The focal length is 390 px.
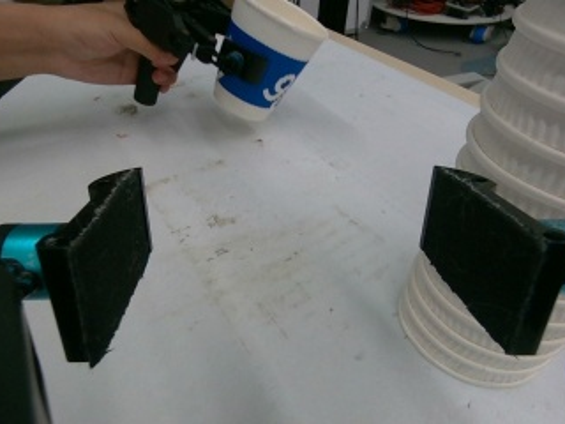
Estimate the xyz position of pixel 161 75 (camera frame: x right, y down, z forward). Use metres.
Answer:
(-0.113, -0.127, 0.349)

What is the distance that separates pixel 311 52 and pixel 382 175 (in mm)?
120

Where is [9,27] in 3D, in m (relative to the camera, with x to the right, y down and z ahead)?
(-0.210, -0.142, 0.279)

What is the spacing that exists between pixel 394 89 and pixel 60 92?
399 mm

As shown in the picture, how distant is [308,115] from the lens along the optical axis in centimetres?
41.5

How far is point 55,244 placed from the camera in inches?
2.73

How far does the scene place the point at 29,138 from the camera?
1.181 ft

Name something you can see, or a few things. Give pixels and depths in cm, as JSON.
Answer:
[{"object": "cup", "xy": [281, 66], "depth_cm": 31.4}]

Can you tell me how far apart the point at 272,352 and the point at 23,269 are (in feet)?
0.518

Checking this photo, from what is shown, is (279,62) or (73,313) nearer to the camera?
(73,313)

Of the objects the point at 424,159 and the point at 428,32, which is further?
the point at 428,32

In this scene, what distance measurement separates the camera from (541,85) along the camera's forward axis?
12.5 cm

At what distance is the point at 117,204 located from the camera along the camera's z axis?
0.090m

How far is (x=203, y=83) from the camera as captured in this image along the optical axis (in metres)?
0.468

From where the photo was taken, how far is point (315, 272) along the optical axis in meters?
0.254

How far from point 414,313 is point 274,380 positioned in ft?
0.272

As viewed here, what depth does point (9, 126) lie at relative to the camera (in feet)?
1.232

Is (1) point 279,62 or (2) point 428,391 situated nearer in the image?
(2) point 428,391
